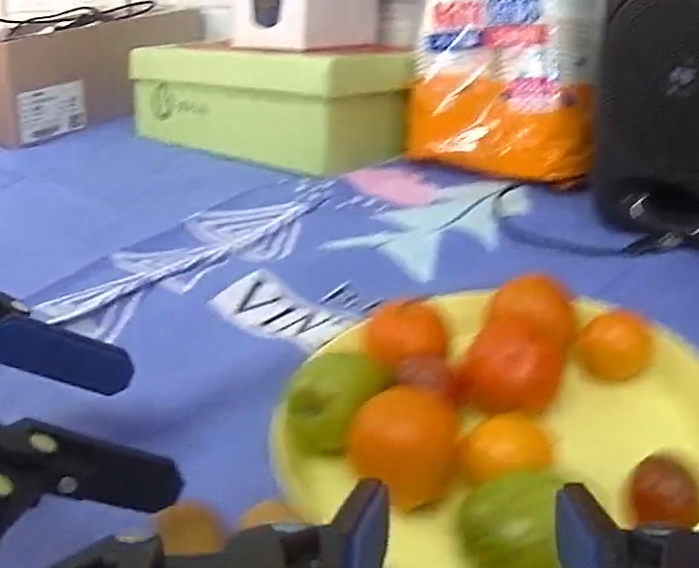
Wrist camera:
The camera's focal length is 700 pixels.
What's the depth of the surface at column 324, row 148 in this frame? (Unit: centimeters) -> 57.0
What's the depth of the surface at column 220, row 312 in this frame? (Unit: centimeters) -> 39.9
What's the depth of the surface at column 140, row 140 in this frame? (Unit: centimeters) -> 73.0
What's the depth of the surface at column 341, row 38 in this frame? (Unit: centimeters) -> 65.0
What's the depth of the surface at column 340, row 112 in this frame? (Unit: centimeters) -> 56.3
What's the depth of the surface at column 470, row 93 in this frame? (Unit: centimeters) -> 54.6
